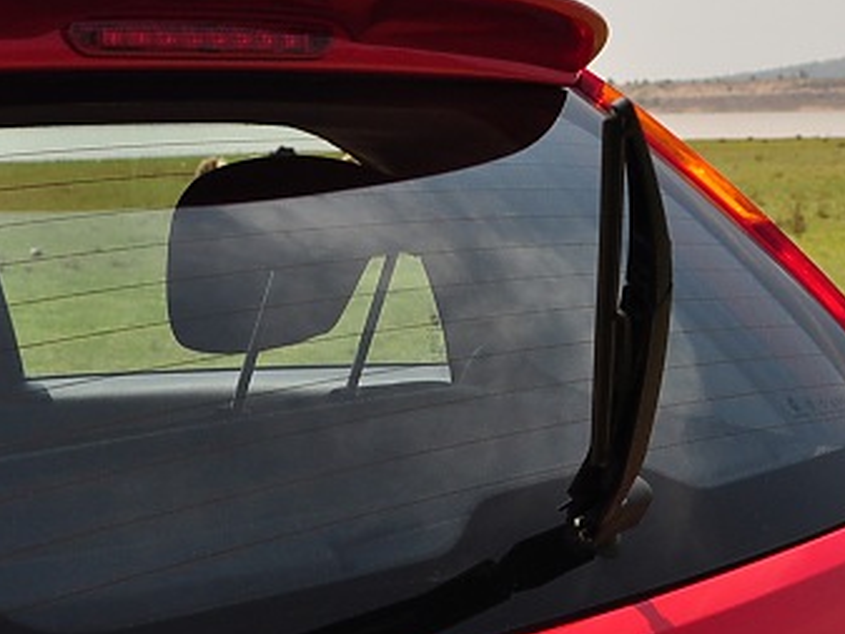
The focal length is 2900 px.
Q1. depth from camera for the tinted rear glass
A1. Roughly 2.09 m

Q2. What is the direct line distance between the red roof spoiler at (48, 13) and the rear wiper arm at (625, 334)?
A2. Roughly 0.46 m

